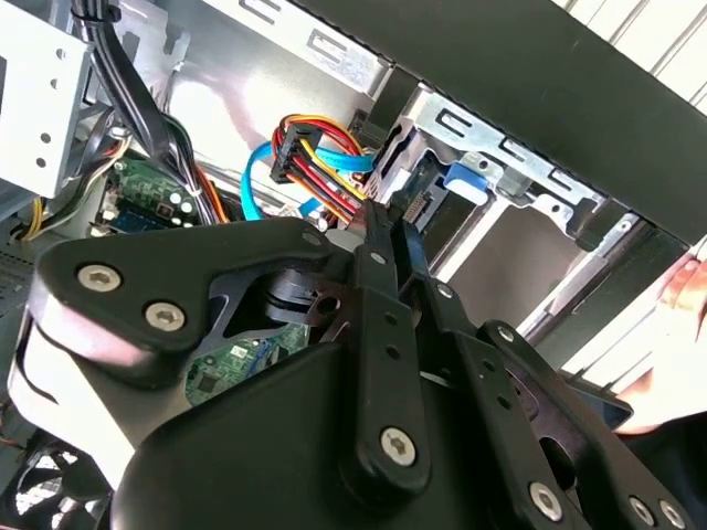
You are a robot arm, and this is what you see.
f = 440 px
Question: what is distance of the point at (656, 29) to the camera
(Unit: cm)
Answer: It's about 28 cm away.

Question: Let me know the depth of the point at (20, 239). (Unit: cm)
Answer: Close to 32 cm.

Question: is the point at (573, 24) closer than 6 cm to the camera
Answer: no

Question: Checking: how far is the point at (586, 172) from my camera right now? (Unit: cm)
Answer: The depth is 15 cm.

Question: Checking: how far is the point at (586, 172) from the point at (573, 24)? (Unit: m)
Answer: Straight line: 0.05 m.

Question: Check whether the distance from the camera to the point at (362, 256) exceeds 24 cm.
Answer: no

